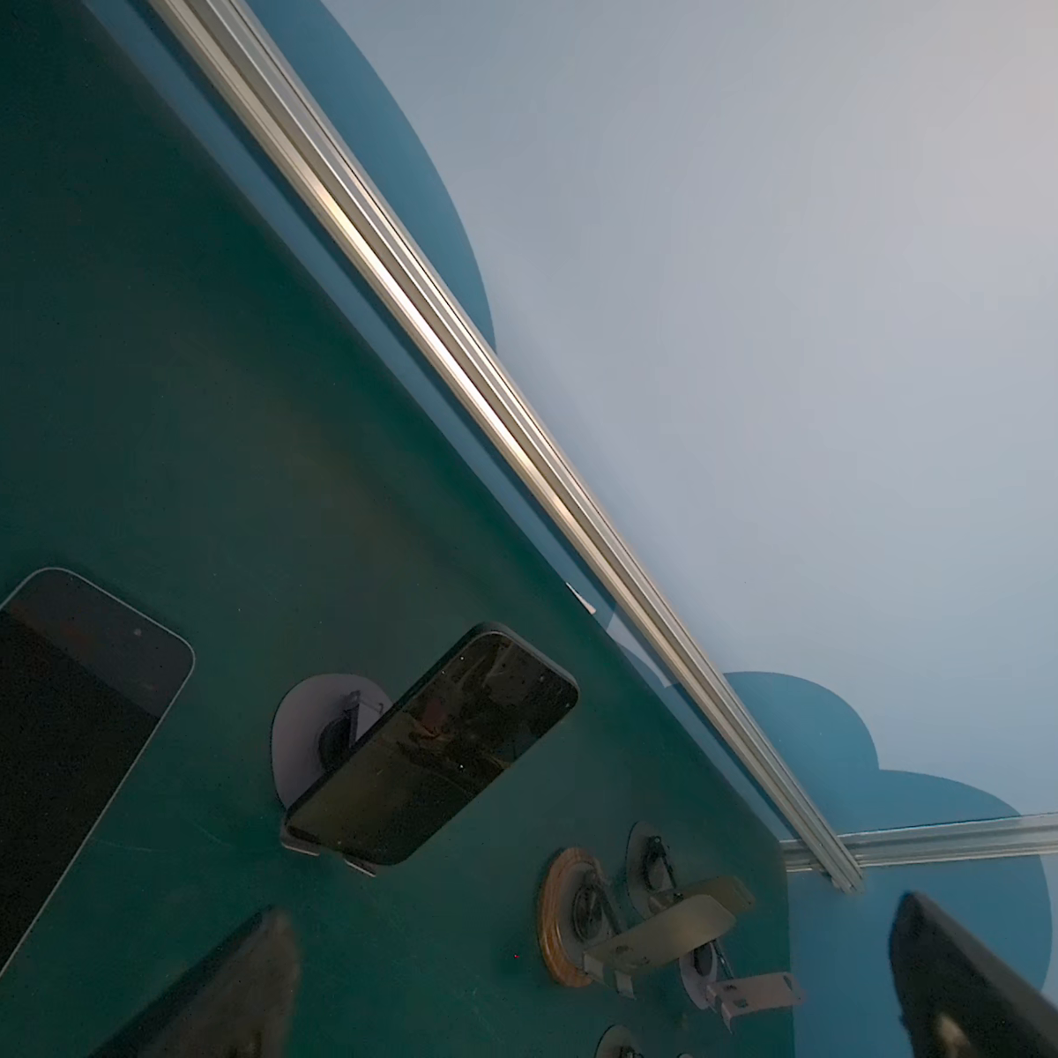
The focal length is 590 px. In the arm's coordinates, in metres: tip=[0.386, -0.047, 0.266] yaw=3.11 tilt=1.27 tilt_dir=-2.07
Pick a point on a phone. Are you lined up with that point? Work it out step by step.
Phone: at (494, 696)
Spot straight below the gripper: (11, 963)
Gap right in the image: about 0.104 m
Gap up in the image: about 0.098 m
Image right, in the arm's axes = (cos(yaw), sin(yaw)) = (cos(3.11), sin(3.11)) = (-1.000, 0.032)
Image up, in the arm's axes = (-sin(yaw), cos(yaw)) = (-0.032, -1.000)
Move = gap right * image right + gap up * image up = 0.104 * (-1.000, 0.032) + 0.098 * (-0.032, -1.000) = (-0.107, -0.095) m
New position = tip + move = (0.386, -0.047) + (-0.107, -0.095) = (0.279, -0.142) m
Distance to move = sqrt((-0.107)^2 + (-0.095)^2) = 0.143 m
Lined up (within 0.02 m)? 0.143 >= 0.02, so no
